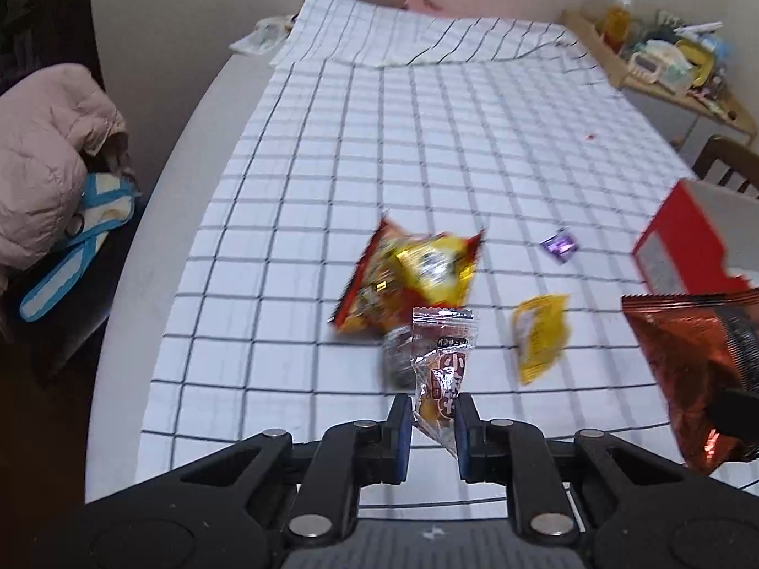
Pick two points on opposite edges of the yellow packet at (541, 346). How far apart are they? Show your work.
Real size: about 6.2 cm
Opposite edges: (540, 295), (542, 375)
Size in the image = sqrt((542 - 540)^2 + (375 - 295)^2) = 80 px
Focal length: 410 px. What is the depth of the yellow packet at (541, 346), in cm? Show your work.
Distance = focal length * real size / size in the image = 410 * 6.2 / 80 = 31.8 cm
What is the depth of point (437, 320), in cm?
17.0
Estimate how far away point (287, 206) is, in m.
0.367
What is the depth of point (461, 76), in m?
0.622
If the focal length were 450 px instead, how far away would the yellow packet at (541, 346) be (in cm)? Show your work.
Distance = focal length * real size / size in the image = 450 * 6.2 / 80 = 34.9 cm
